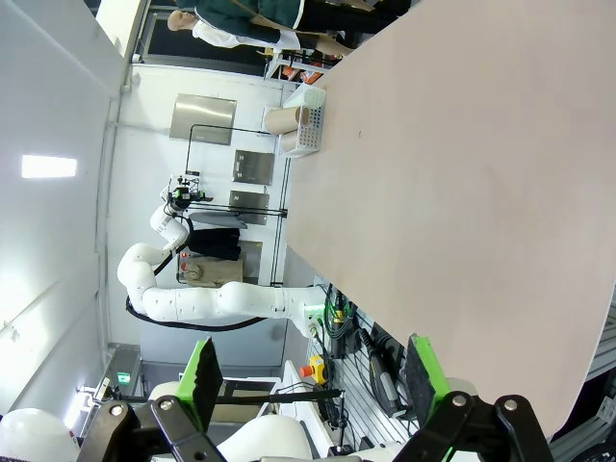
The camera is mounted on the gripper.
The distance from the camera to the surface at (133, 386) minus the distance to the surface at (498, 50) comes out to 328.5 cm.
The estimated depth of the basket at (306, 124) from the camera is 98.3 cm.
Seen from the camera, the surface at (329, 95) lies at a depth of 96.6 cm.
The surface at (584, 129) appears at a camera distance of 24.5 cm.
